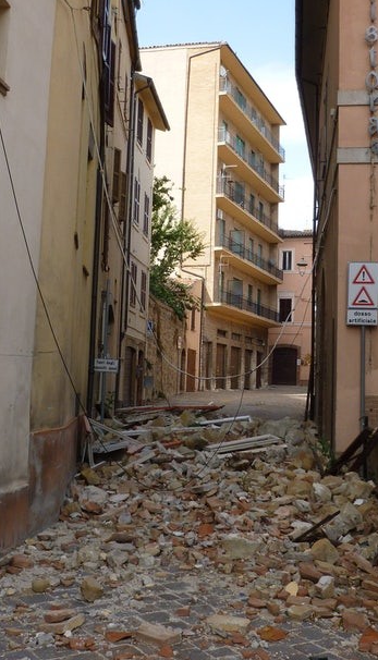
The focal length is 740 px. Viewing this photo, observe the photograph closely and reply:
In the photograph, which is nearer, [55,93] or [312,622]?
[312,622]

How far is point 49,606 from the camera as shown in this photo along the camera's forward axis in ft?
16.8

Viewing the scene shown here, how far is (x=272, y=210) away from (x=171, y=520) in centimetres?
4745

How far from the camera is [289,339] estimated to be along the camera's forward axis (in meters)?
53.7

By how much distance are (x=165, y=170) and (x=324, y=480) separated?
33510 millimetres

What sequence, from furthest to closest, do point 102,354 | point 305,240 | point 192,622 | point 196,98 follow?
point 305,240 → point 196,98 → point 102,354 → point 192,622

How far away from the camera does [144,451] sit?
10.6m

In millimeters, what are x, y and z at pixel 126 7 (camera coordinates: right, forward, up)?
(-1512, 17817, 7866)

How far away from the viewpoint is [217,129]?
40.5m

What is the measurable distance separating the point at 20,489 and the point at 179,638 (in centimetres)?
226

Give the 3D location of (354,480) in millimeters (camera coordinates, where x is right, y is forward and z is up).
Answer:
(1911, 8518, -1740)

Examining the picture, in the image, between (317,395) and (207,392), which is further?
(207,392)

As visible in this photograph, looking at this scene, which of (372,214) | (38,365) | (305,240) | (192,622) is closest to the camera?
(192,622)

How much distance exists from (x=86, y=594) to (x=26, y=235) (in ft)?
9.87

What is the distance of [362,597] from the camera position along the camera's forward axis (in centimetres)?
548

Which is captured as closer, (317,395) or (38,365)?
(38,365)

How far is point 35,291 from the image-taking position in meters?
6.64

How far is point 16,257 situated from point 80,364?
180 inches

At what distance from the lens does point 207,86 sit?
4067cm

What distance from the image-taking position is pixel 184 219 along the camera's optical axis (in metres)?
40.5

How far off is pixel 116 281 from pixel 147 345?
819 cm

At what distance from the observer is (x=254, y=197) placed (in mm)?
48765

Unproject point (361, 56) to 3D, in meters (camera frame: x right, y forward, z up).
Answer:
(2.45, 10.41, 3.89)
